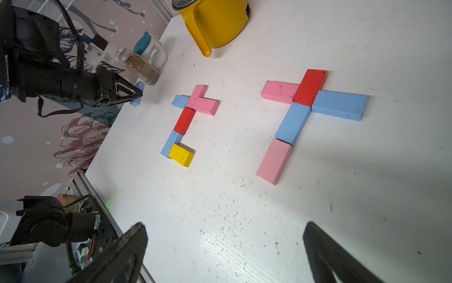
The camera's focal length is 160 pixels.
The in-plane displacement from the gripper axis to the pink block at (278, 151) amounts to 7.9 centimeters to the right and 3.3 centimeters down.
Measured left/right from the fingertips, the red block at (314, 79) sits 13.9 centimeters to the right.
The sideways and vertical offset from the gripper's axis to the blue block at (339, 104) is 15.7 centimeters to the right and 3.1 centimeters up.
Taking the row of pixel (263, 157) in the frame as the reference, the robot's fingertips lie below it.
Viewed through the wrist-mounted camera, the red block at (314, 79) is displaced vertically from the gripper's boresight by 5.6 centimeters up.
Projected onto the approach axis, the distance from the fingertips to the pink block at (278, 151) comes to 14.3 centimeters.
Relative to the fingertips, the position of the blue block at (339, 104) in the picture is higher.
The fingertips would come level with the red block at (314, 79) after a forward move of 20.2 centimeters.
